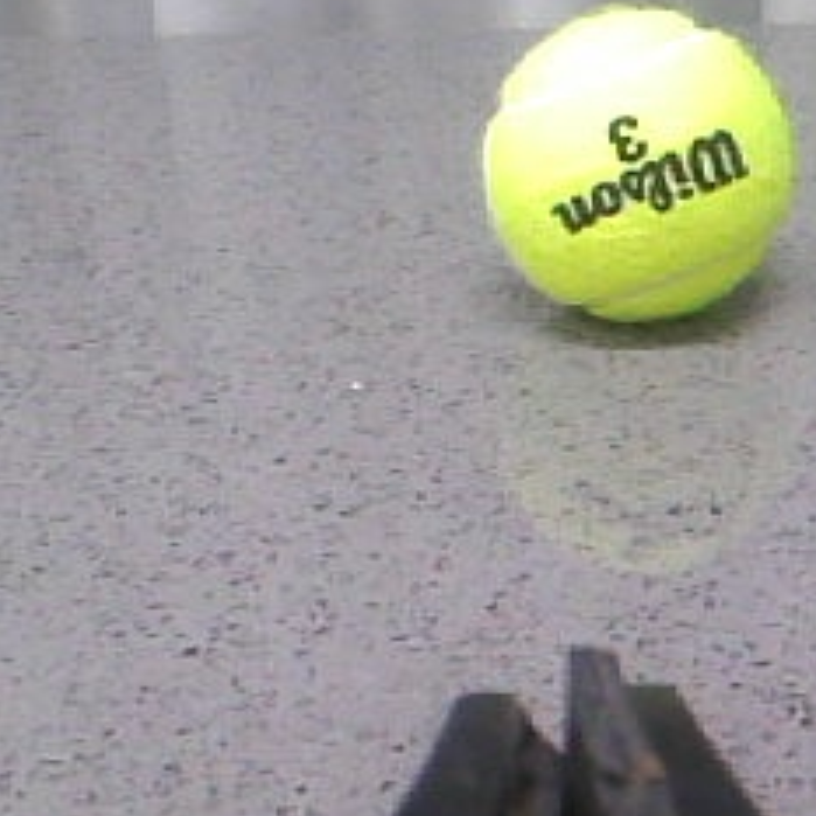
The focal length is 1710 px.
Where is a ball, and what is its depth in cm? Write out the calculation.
Location: (635, 138)
Edge pixels: (639, 8), (639, 320)
Size in pixels = 320 - 8 = 312 px
Physical size ~ 6.8 cm
Depth = focal length * physical size / size in pixels = 1710 * 6.8 / 312 = 37.3 cm
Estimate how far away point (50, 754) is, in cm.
25.5
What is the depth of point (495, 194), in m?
0.373
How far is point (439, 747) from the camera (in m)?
0.113
